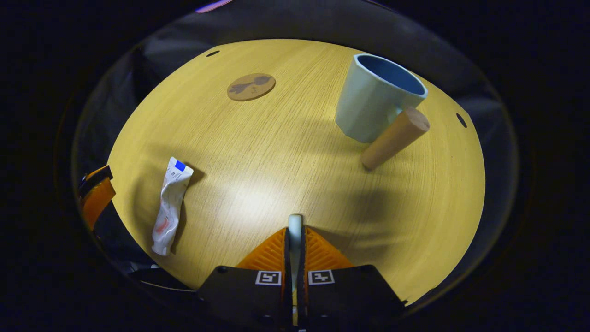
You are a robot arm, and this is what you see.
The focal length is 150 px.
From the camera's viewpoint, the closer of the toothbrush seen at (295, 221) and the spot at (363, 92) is the spot at (363, 92).
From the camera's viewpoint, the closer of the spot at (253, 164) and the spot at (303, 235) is the spot at (303, 235).
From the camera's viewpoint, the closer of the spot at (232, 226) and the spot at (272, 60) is the spot at (232, 226).
